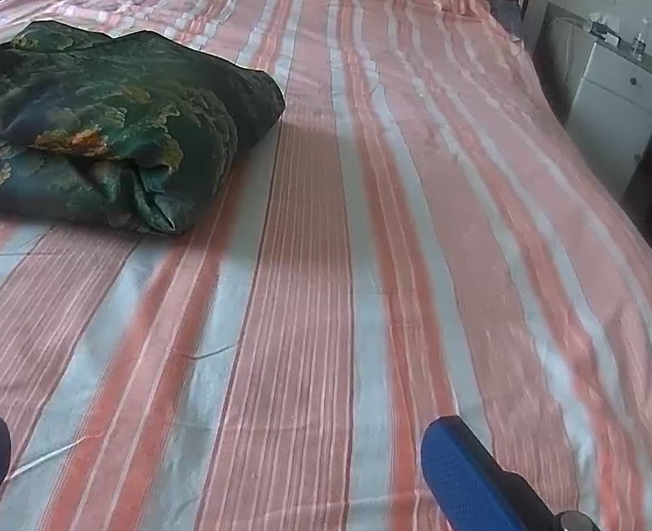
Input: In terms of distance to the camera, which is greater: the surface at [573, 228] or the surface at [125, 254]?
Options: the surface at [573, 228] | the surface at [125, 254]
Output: the surface at [573, 228]
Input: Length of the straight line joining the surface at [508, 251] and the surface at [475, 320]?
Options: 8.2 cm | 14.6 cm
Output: 14.6 cm
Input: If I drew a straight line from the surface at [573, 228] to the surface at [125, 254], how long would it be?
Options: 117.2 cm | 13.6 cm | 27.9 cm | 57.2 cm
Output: 57.2 cm
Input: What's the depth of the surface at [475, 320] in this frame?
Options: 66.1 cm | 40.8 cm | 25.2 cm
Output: 40.8 cm
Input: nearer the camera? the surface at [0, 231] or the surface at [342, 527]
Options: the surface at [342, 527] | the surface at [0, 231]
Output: the surface at [342, 527]
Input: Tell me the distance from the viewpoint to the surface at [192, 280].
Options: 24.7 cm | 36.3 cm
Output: 36.3 cm
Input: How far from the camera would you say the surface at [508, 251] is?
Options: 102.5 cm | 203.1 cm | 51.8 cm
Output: 51.8 cm
